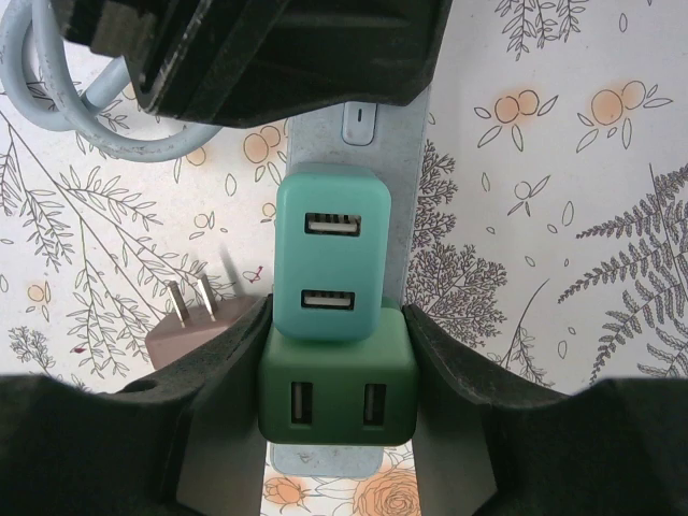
> Going by the picture alone, is the teal plug @ <333, 206> up or down from the dark green plug @ <328, 392>? One word.
Up.
> Assuming the gripper stays put, which way should the brown plug @ <185, 330> be moved to align with it? Answer left or right.
Right.
> When the teal plug @ <333, 206> is moved to the brown plug @ <185, 330>, does it go right or left in the photo?
Left.
> hey, in this photo is the dark green plug @ <328, 392> on the left or right side of the brown plug @ <185, 330>?
Right.
> does moving the dark green plug @ <328, 392> to the brown plug @ <185, 330> mean bringing it closer to the camera or farther from the camera?
Farther.
> Should the teal plug @ <333, 206> go down or up in the frame in order to reach the brown plug @ <185, 330>?
Down.
> If the teal plug @ <333, 206> stays put, does the brown plug @ <185, 330> need a nudge closer to the camera or farther from the camera to meet it?
Closer.
